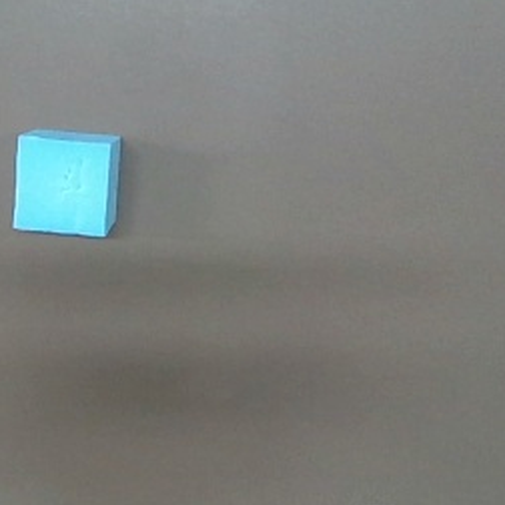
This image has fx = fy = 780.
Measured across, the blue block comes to 0.06m.
